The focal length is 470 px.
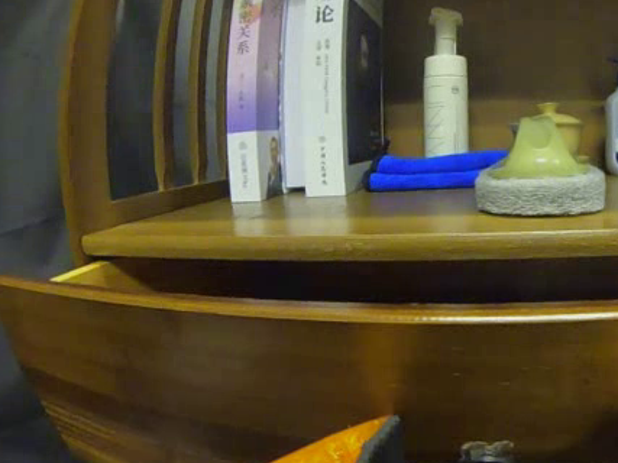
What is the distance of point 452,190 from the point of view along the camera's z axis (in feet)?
1.195

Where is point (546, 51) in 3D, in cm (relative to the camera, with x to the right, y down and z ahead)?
(25.4, -24.6, 46.3)

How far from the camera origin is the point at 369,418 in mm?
148

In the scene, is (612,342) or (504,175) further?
(504,175)

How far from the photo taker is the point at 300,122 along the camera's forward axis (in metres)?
0.416

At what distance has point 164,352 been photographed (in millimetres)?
179

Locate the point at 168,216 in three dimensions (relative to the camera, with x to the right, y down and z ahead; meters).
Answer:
(-0.112, -0.013, 0.361)

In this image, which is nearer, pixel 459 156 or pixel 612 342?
pixel 612 342

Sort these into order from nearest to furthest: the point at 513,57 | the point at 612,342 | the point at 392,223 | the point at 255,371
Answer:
the point at 612,342
the point at 255,371
the point at 392,223
the point at 513,57

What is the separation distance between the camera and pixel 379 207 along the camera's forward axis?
0.299 m

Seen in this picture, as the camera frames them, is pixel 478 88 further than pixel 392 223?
Yes

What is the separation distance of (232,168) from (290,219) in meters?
0.136

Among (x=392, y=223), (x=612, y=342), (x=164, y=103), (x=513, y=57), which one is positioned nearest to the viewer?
(x=612, y=342)

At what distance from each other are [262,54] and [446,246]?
279 millimetres

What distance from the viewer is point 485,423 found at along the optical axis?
133 millimetres

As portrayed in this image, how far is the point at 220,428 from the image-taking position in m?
0.180

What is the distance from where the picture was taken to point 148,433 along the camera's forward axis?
8.07 inches

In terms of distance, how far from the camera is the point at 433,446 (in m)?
0.142

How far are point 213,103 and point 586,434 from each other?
41.8cm

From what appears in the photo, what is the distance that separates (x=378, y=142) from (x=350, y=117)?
109mm

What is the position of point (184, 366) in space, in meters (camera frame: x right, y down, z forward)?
(-0.053, 0.057, 0.177)

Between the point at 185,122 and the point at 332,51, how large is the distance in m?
0.149

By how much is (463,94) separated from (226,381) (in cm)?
38.1
